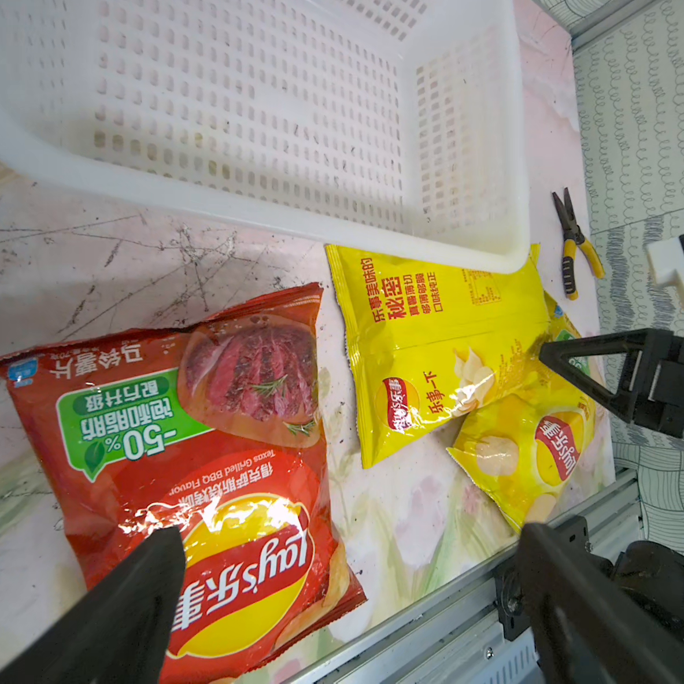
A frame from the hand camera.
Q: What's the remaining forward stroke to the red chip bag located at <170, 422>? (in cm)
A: 8.6 cm
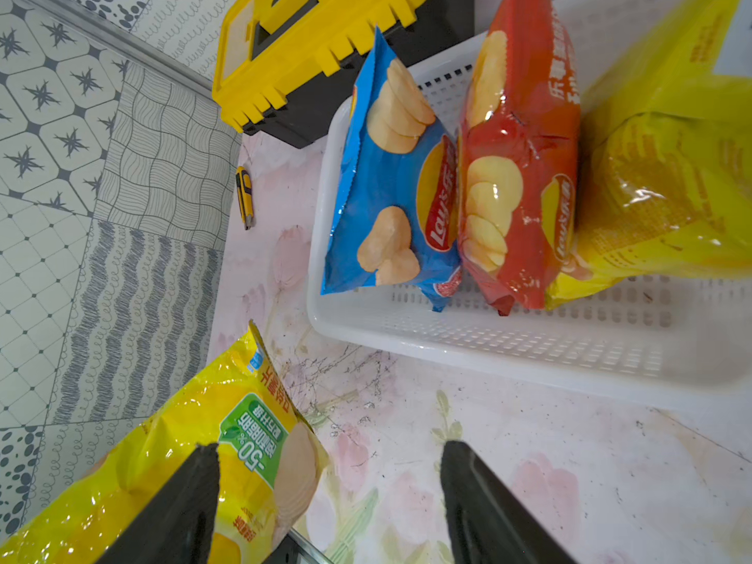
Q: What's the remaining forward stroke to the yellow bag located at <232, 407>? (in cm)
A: 8.9 cm
